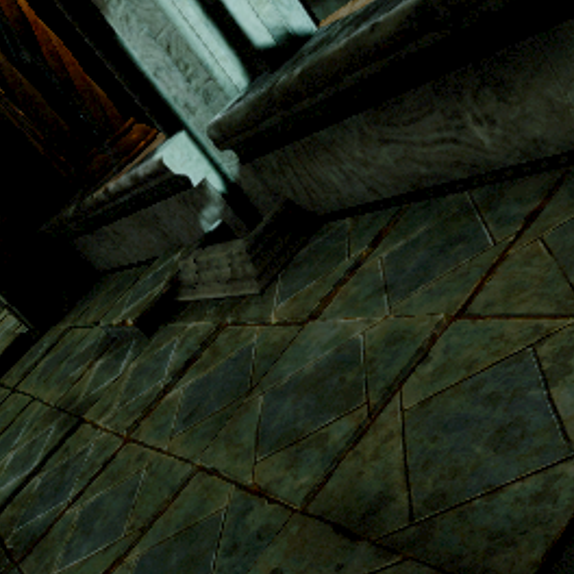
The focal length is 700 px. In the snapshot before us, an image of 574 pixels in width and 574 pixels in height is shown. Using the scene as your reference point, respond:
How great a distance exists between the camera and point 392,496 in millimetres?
1819

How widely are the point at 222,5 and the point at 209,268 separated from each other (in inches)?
52.7

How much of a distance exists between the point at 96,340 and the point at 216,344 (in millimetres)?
2025

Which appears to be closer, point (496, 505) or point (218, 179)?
point (496, 505)

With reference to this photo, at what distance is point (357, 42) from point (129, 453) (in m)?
1.99

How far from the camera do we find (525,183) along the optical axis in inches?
109

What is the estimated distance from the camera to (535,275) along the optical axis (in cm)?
226

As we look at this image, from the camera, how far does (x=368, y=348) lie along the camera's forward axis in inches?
97.8

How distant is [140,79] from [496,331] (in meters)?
3.09

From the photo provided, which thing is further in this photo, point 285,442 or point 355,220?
point 355,220

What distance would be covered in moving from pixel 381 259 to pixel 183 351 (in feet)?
4.12

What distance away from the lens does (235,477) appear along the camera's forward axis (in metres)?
2.40

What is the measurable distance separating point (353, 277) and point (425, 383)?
3.39 feet

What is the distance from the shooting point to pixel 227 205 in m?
4.45

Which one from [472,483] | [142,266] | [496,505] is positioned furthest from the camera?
[142,266]

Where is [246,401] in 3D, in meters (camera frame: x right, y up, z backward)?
(-0.17, -0.47, -2.79)

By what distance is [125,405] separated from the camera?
368 cm

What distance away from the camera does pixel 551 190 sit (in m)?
2.61

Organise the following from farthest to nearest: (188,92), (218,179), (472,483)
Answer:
(218,179) > (188,92) > (472,483)

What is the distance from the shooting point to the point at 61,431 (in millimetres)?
4069

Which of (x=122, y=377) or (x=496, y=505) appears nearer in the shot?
(x=496, y=505)

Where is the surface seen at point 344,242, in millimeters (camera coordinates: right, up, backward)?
(258, 184, -3431)

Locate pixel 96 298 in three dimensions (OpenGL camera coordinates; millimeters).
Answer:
(-1801, -136, -6485)
